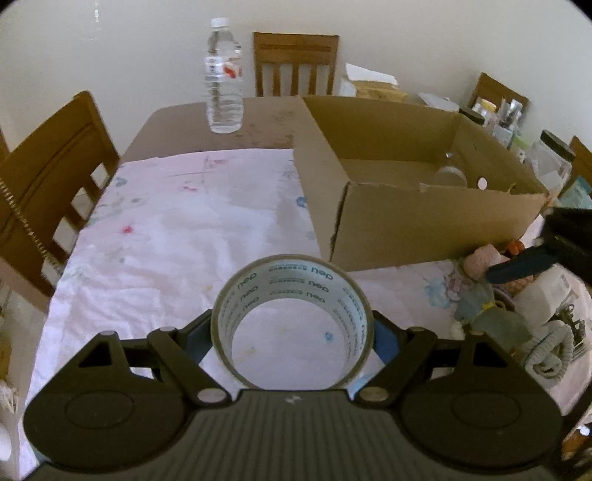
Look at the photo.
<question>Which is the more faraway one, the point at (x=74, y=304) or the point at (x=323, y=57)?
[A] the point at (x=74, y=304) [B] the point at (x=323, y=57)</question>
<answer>B</answer>
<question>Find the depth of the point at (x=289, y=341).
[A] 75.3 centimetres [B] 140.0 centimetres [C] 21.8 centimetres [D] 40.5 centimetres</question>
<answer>C</answer>
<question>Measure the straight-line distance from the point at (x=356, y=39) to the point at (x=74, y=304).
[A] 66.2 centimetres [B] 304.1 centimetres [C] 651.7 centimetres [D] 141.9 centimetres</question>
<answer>D</answer>
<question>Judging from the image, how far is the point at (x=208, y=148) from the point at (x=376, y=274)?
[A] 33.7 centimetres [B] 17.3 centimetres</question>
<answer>A</answer>
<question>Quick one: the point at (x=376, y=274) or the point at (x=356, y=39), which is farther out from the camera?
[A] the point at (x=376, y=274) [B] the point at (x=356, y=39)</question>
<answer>B</answer>
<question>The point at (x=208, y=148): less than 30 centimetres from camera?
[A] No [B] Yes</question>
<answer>A</answer>
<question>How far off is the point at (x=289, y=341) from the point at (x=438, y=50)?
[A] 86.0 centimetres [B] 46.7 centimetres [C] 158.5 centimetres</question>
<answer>C</answer>
